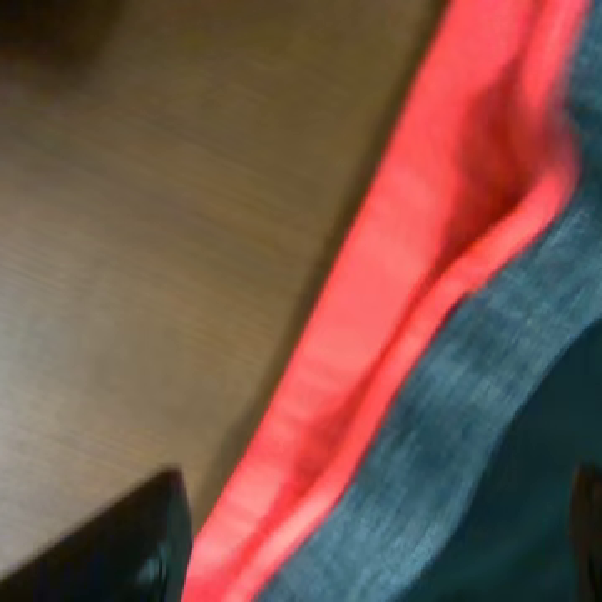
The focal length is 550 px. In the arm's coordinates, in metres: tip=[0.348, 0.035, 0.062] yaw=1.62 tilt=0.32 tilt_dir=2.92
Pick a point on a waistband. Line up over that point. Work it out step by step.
Waistband: at (532, 368)
Spot straight below the gripper: (359, 383)
Error right in the image ≈ 0.052 m
Error up in the image ≈ 0.004 m
Image right, in the arm's axes = (cos(yaw), sin(yaw)) = (cos(1.62), sin(1.62)) = (-0.049, 0.999)
Image up, in the arm's axes = (-sin(yaw), cos(yaw)) = (-0.999, -0.049)
Move = error right × image right + error up × image up = 0.052 × (-0.049, 0.999) + 0.004 × (-0.999, -0.049) = (-0.007, 0.052) m
New position = tip + move = (0.348, 0.035) + (-0.007, 0.052) = (0.341, 0.087) m
Length of the move = √((-0.007)² + 0.052²) = 0.052 m
Lined up before the move (within 0.02 m)? 0.052 ≥ 0.02, so no
